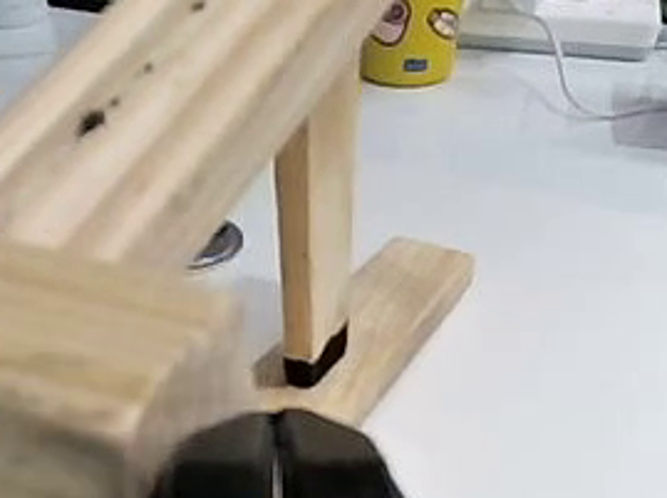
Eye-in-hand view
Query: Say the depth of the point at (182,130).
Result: Approximately 0.14 meters
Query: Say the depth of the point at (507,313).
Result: Approximately 0.33 meters
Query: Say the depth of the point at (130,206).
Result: Approximately 0.12 meters
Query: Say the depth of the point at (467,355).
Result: Approximately 0.30 meters
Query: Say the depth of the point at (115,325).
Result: Approximately 0.08 meters
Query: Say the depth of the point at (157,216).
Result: Approximately 0.13 meters
